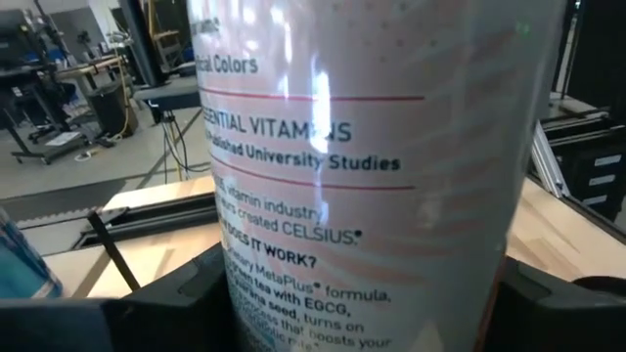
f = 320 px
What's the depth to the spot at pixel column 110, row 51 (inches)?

It's about 174.9 in away.

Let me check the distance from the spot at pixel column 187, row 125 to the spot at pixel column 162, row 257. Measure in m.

3.480 m or so.

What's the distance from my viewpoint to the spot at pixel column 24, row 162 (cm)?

The spot at pixel column 24, row 162 sits about 342.2 cm away.

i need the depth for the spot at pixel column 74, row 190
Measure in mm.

It's roughly 2701 mm from the lens.

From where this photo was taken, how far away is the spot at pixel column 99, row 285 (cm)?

Close to 43.7 cm.

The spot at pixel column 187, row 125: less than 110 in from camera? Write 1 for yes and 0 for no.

0

